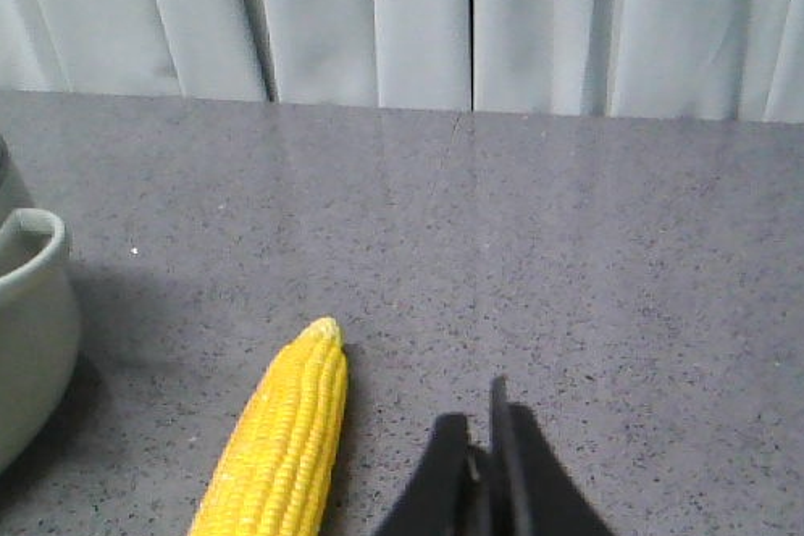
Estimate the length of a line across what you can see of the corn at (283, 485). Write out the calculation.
Physical size ≈ 4.9 cm
Endpoints: (217, 463), (326, 500)
Size in pixels = √((326 − 217)² + (500 − 463)²) = 115 px
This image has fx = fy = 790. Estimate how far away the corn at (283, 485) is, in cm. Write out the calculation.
Depth = focal length × physical size ÷ size in pixels = 790 × 4.9 ÷ 115 = 33.7 cm
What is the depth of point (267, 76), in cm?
76.9
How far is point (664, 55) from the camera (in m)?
0.698
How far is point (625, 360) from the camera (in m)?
0.457
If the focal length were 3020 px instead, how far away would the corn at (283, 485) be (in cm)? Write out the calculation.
Depth = focal length × physical size ÷ size in pixels = 3020 × 4.9 ÷ 115 = 128.7 cm
